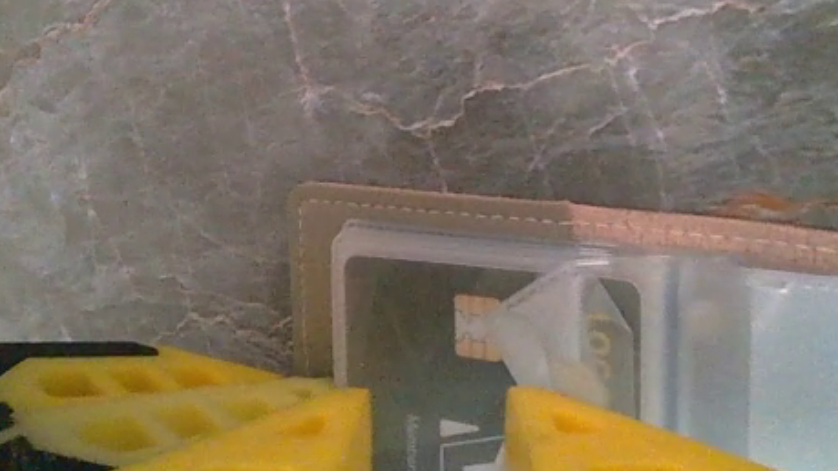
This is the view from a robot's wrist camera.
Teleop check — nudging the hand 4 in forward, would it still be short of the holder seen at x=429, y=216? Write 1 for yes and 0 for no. 0
